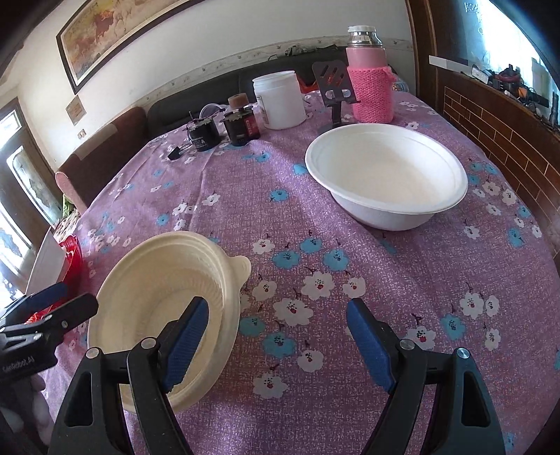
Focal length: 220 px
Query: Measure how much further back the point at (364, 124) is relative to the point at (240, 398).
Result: 0.090 meters
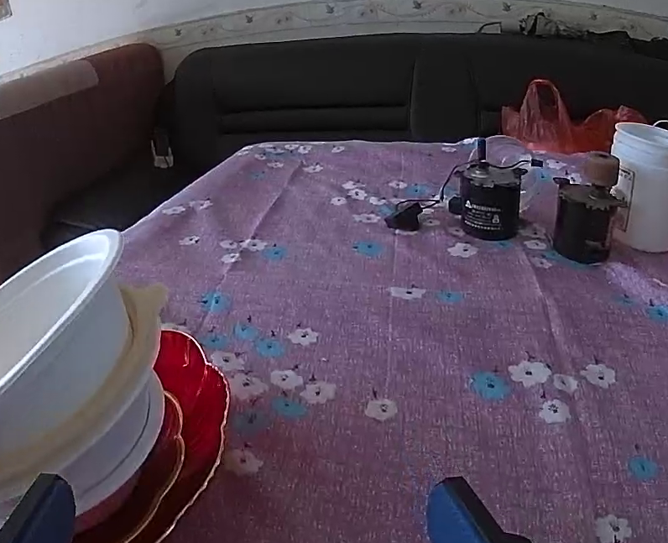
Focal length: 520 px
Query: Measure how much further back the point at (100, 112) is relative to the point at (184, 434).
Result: 1.254 meters
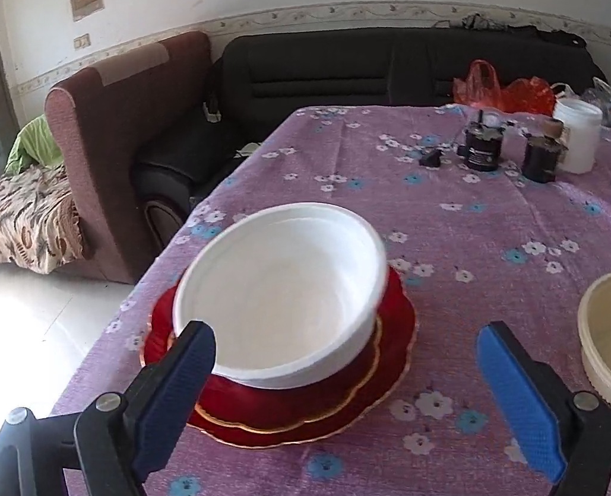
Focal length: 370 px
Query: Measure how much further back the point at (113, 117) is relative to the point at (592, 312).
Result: 0.945 meters
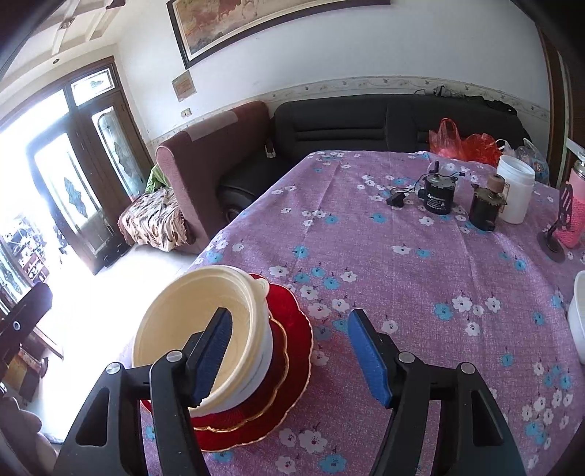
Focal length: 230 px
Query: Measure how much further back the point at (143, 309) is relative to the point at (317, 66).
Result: 0.217 meters
